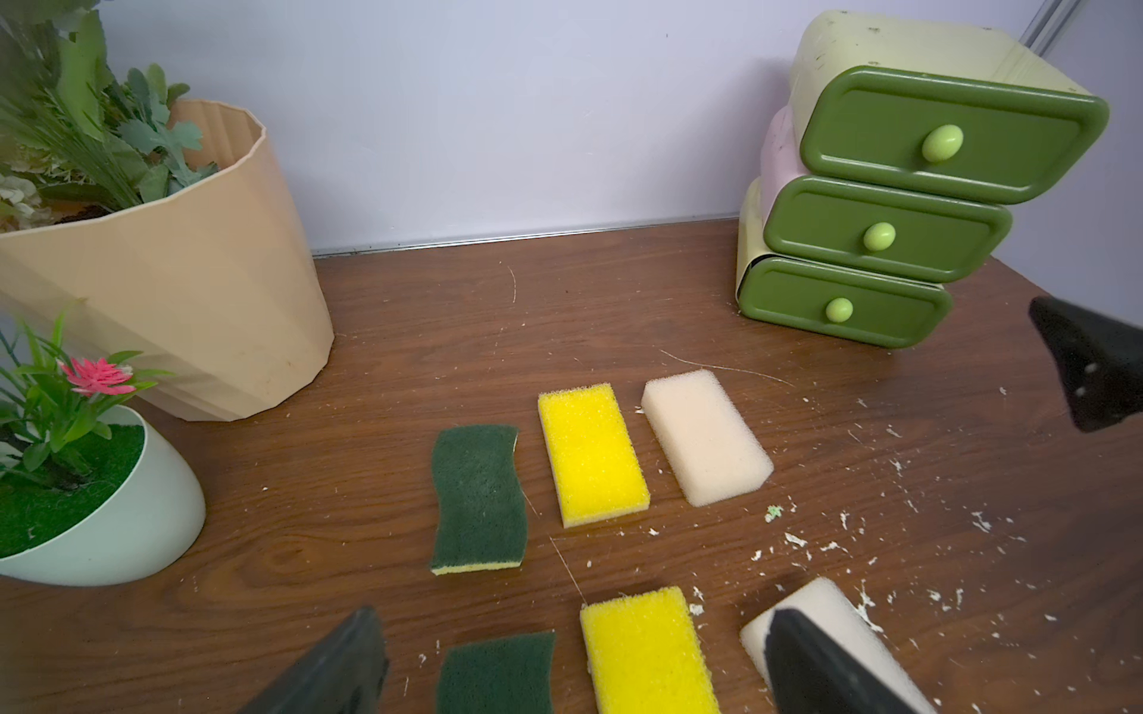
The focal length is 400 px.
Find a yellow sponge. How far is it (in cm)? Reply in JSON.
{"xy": [600, 487], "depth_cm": 31.7}
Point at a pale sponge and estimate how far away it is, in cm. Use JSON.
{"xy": [716, 454], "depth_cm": 33.3}
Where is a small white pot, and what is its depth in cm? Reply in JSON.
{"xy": [133, 536], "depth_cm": 24.7}
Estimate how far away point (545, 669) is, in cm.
24.2
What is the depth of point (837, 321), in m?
0.434
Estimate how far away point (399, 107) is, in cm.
44.8
